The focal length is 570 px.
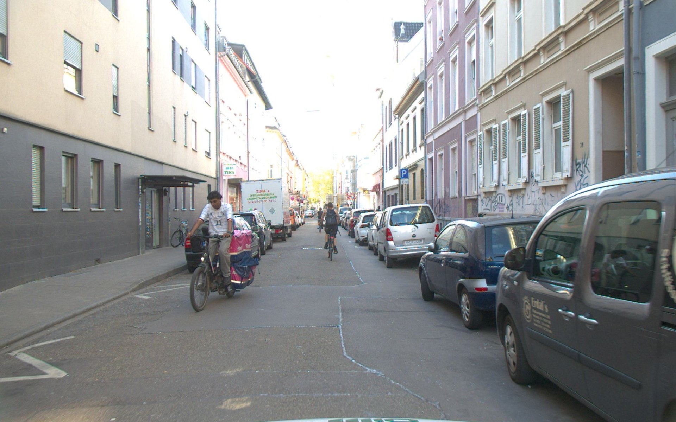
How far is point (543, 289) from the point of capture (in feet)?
14.4

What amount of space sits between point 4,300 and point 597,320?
1047cm

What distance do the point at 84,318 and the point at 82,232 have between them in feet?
21.7

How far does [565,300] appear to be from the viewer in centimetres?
401

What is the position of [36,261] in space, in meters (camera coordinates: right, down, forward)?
(-6.76, 1.14, 12.52)

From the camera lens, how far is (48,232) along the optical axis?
1304cm

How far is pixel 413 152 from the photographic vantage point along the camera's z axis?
3471 cm

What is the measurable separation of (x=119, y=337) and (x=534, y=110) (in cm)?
1136

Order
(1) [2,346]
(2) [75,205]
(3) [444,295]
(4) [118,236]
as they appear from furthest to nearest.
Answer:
(4) [118,236], (2) [75,205], (3) [444,295], (1) [2,346]

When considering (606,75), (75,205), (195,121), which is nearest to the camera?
(606,75)

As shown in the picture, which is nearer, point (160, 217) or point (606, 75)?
point (606, 75)

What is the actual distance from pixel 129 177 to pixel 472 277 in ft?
46.7

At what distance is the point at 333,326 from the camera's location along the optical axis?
7.55m

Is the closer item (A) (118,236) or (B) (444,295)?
(B) (444,295)

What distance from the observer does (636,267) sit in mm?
3326

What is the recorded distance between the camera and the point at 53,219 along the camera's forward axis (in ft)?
43.5

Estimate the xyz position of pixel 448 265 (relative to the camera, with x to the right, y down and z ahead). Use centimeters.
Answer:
(158, 83, 856)

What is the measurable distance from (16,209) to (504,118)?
1318 cm

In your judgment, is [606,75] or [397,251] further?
[397,251]

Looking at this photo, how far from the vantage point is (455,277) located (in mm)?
8215

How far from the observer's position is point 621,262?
344 cm

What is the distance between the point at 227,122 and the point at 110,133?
2136cm

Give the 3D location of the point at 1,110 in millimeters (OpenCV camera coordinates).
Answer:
(-6758, -1826, 11230)
